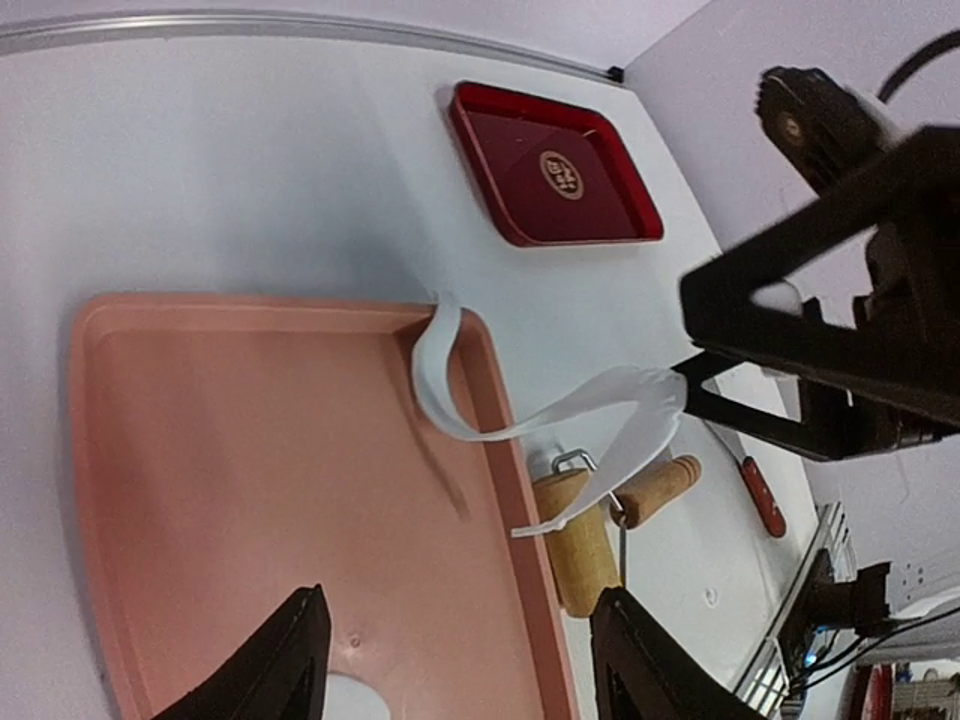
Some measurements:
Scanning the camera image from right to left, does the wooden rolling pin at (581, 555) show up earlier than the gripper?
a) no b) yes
b) yes

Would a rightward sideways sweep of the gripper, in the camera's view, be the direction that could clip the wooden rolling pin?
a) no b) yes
b) yes

